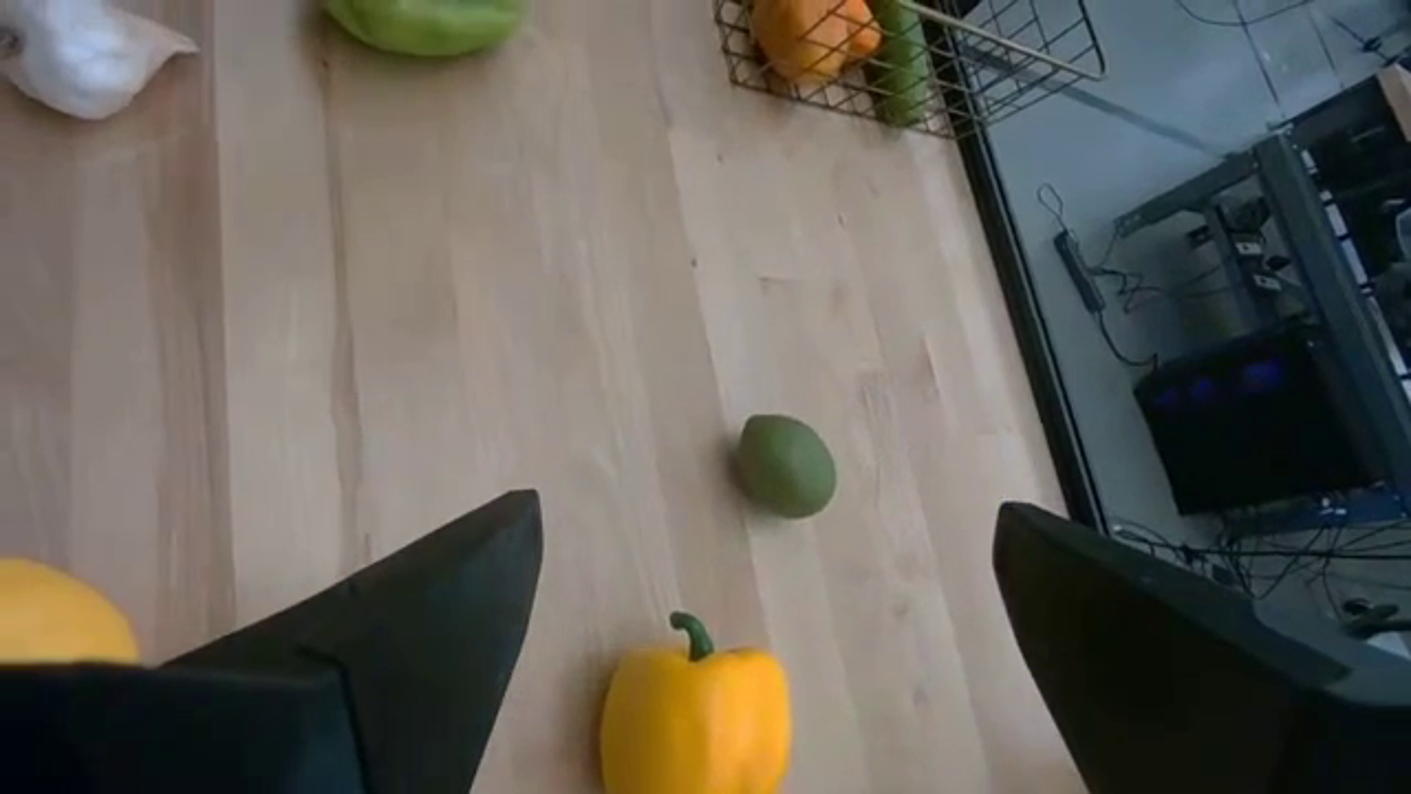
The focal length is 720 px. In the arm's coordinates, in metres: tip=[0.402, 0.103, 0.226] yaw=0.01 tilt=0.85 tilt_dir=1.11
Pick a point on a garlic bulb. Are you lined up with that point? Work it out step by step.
Garlic bulb: pixel (84, 51)
Where the gripper would land if it went straight down: (482, 625)
Gap right in the picture ~ -0.173 m
Gap up in the picture ~ 0.189 m
Picture right, in the arm's axes = (cos(yaw), sin(yaw)) = (cos(0.01), sin(0.01)) = (1.000, 0.010)
Picture up, in the arm's axes = (-sin(yaw), cos(yaw)) = (-0.010, 1.000)
Move = gap right * picture right + gap up * picture up = -0.173 * (1.000, 0.010) + 0.189 * (-0.010, 1.000) = (-0.175, 0.187) m
New position = tip + move = (0.402, 0.103) + (-0.175, 0.187) = (0.227, 0.290) m
Length of the move = sqrt((-0.175)**2 + 0.187**2) = 0.256 m
Lined up (within 0.02 m)? 0.256 >= 0.02, so no
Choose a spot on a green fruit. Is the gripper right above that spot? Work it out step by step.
Green fruit: pixel (785, 470)
Where the gripper would land if it went straight down: (482, 625)
Gap right in the picture ~ 0.138 m
Gap up in the picture ~ 0.080 m
Picture right, in the arm's axes = (cos(yaw), sin(yaw)) = (cos(0.01), sin(0.01)) = (1.000, 0.010)
Picture up, in the arm's axes = (-sin(yaw), cos(yaw)) = (-0.010, 1.000)
Move = gap right * picture right + gap up * picture up = 0.138 * (1.000, 0.010) + 0.080 * (-0.010, 1.000) = (0.137, 0.081) m
New position = tip + move = (0.402, 0.103) + (0.137, 0.081) = (0.539, 0.184) m
Length of the move = sqrt(0.137**2 + 0.081**2) = 0.159 m
Lined up (within 0.02 m)? 0.159 >= 0.02, so no
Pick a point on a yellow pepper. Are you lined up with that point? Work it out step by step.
Yellow pepper: pixel (697, 728)
Where the gripper would land if it went straight down: (482, 625)
Gap right in the picture ~ 0.073 m
Gap up in the picture ~ -0.040 m
Picture right, in the arm's axes = (cos(yaw), sin(yaw)) = (cos(0.01), sin(0.01)) = (1.000, 0.010)
Picture up, in the arm's axes = (-sin(yaw), cos(yaw)) = (-0.010, 1.000)
Move = gap right * picture right + gap up * picture up = 0.073 * (1.000, 0.010) + (-0.040) * (-0.010, 1.000) = (0.073, -0.039) m
New position = tip + move = (0.402, 0.103) + (0.073, -0.039) = (0.475, 0.064) m
Length of the move = sqrt(0.073**2 + (-0.039)**2) = 0.083 m
Lined up (within 0.02 m)? 0.083 >= 0.02, so no
